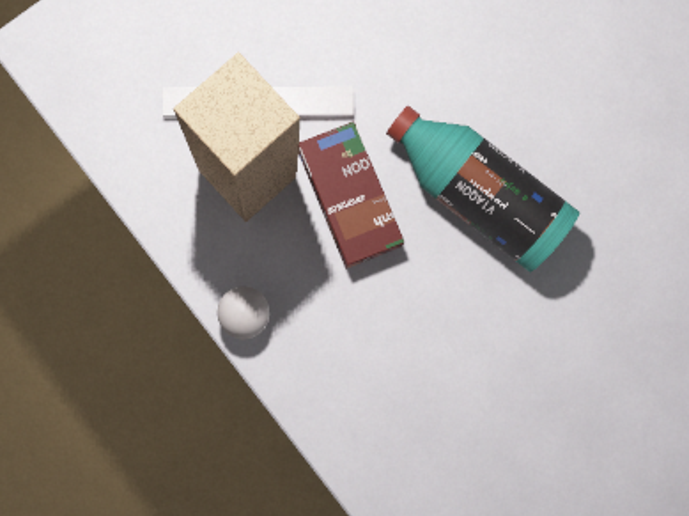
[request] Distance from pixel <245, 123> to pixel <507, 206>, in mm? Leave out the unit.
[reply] 241
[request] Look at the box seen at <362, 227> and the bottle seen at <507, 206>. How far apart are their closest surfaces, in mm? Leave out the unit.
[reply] 20
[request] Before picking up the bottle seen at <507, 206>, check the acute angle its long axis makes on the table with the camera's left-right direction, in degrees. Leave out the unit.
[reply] 38
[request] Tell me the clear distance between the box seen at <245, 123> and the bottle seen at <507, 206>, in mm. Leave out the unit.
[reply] 80
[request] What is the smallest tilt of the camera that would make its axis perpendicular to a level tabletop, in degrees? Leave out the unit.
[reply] 8
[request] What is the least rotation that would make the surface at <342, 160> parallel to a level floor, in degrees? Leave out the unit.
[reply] 0
